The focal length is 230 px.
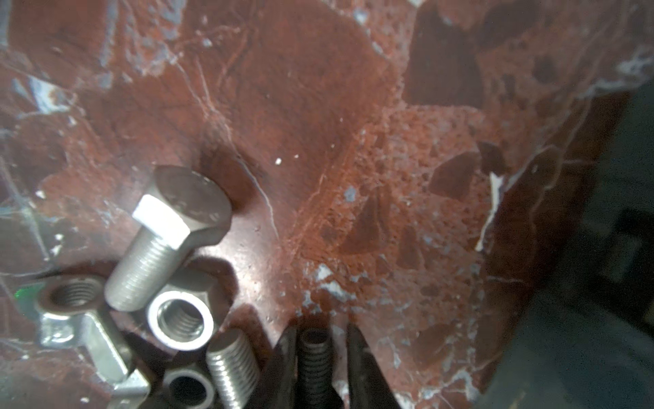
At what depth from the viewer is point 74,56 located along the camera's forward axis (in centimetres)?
7.3

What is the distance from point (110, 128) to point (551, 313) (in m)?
0.162

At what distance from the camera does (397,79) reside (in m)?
0.073

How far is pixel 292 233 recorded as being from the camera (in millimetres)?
86

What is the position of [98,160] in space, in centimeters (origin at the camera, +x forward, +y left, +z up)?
(8.0, 7.6, 1.5)

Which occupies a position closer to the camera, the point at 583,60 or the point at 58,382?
the point at 583,60

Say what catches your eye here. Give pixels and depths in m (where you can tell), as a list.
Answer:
- silver screw [166, 241]
- dark screw [315, 361]: 0.085 m

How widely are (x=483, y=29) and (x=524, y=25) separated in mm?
12

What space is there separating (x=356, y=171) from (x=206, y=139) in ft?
0.170

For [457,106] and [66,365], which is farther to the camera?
[66,365]

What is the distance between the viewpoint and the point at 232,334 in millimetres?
89

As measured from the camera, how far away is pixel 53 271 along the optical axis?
9.2cm

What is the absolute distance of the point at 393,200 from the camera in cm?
8.2

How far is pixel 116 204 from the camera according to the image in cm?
8.4

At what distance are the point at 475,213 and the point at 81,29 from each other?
0.140 metres

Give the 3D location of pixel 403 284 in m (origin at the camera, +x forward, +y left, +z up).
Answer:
(0.090, -0.033, -0.029)

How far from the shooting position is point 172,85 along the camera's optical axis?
7.4 centimetres
